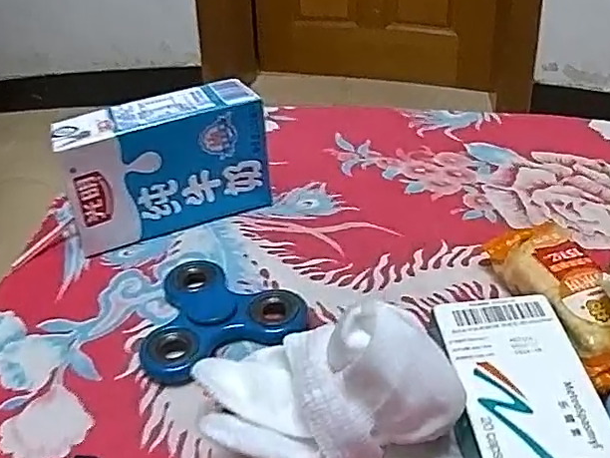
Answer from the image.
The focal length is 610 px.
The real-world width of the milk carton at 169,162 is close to 71 mm.
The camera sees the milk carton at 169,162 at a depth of 293 mm.
